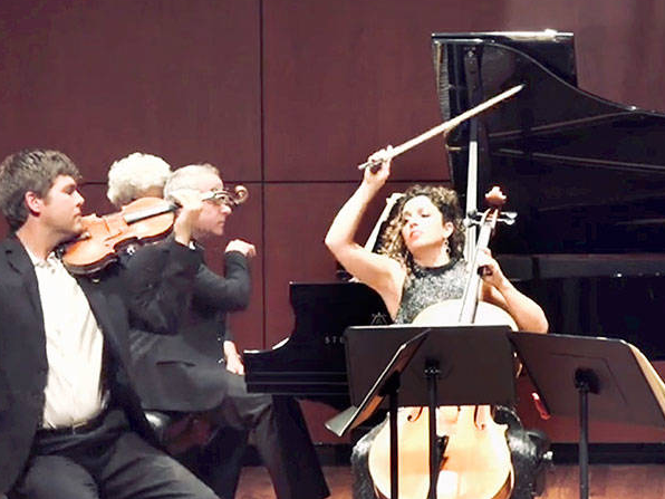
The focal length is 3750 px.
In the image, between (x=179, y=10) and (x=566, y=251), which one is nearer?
(x=566, y=251)

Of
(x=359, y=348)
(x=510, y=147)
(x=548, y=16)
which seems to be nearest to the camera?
(x=359, y=348)

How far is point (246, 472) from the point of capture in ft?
46.9

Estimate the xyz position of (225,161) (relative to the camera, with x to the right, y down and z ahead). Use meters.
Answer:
(-0.41, -0.34, 14.35)

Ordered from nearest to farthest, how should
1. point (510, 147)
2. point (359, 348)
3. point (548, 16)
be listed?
point (359, 348) < point (510, 147) < point (548, 16)

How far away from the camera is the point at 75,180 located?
29.0 ft

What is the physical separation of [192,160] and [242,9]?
2.02 ft

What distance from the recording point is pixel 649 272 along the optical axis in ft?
38.7

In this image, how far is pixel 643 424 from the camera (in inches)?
331

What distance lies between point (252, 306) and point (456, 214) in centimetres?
385

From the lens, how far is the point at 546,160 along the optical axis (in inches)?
451

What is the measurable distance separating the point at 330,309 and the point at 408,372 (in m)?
1.93

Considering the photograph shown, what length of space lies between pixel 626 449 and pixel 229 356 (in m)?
2.97

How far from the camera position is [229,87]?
14.3m

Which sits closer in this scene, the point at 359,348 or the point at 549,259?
the point at 359,348

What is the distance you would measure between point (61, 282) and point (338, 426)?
134 centimetres

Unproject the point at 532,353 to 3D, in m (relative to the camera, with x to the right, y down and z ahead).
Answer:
(0.46, 0.24, 8.64)

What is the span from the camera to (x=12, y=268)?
8.66 meters

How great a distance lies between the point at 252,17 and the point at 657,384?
245 inches

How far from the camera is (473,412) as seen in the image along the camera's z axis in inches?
377

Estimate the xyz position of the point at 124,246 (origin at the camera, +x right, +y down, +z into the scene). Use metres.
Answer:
(-0.50, -0.01, 9.10)

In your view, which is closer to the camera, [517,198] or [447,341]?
[447,341]

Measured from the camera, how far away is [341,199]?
1431cm
